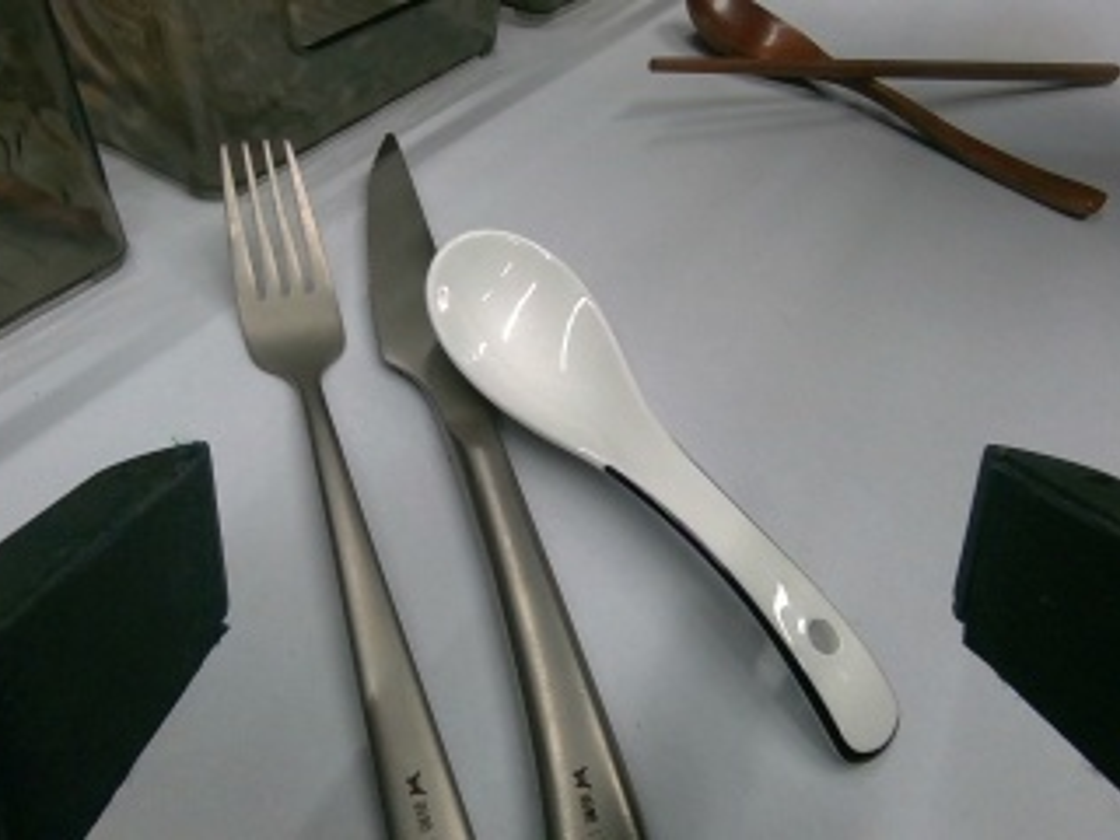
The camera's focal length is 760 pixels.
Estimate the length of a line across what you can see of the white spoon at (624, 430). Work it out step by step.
True size ≈ 13.1 cm
Opposite edges: (443, 248), (894, 703)
Size in the image = √((894 − 443)² + (703 − 248)²) = 641 px
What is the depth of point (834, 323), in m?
0.214
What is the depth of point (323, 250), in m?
0.201
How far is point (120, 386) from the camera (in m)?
0.171
